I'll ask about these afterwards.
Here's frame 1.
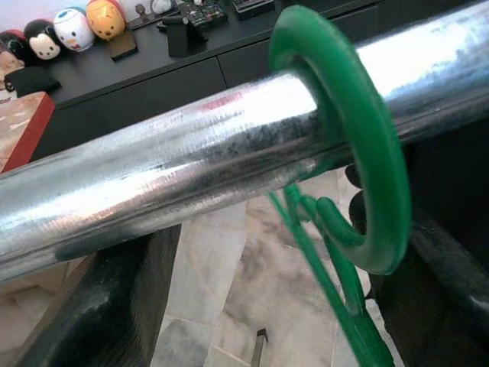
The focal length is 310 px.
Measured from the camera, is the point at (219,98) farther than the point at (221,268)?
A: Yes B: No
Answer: B: No
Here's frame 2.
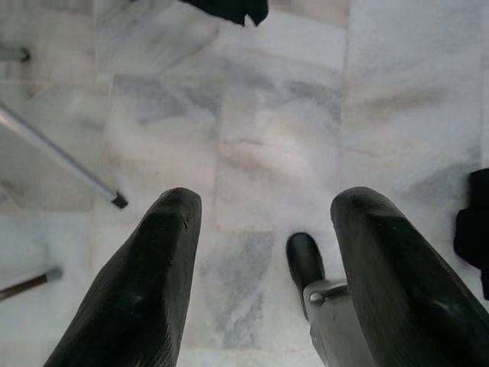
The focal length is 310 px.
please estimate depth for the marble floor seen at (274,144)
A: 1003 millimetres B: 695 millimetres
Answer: B: 695 millimetres
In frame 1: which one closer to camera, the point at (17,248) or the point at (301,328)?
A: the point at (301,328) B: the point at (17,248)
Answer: B: the point at (17,248)
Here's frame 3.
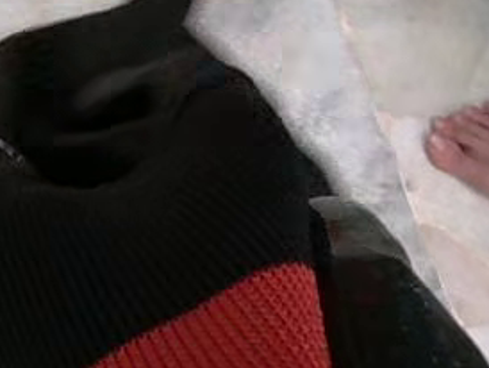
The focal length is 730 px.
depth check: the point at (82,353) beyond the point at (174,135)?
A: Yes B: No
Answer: B: No
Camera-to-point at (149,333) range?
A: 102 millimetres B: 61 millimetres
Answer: B: 61 millimetres
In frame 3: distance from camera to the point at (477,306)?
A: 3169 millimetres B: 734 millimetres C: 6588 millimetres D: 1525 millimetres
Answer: B: 734 millimetres
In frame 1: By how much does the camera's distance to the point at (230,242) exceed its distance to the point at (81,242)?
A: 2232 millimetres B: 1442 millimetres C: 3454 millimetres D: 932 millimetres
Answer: D: 932 millimetres
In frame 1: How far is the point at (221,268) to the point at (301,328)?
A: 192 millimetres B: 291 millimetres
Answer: B: 291 millimetres
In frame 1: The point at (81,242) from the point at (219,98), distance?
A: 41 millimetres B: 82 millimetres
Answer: A: 41 millimetres
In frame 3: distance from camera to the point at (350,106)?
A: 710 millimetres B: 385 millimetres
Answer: A: 710 millimetres
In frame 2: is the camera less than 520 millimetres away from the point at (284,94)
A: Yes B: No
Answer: B: No
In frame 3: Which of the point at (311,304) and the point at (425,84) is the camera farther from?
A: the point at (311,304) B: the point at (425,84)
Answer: B: the point at (425,84)
